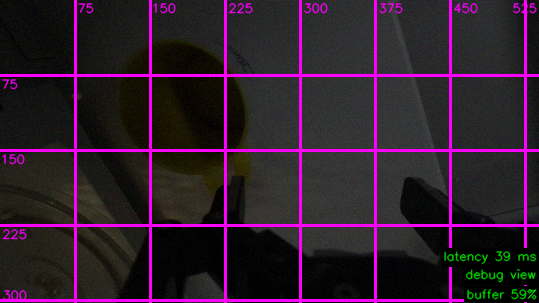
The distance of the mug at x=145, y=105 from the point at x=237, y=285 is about 0.143 m.
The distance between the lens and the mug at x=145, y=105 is 0.196 m.
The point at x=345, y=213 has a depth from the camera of 0.281 m.
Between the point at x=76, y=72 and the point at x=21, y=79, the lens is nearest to the point at x=21, y=79.
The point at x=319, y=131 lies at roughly 0.256 m from the camera.
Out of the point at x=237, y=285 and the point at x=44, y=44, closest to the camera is the point at x=237, y=285.
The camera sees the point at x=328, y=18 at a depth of 0.223 m.
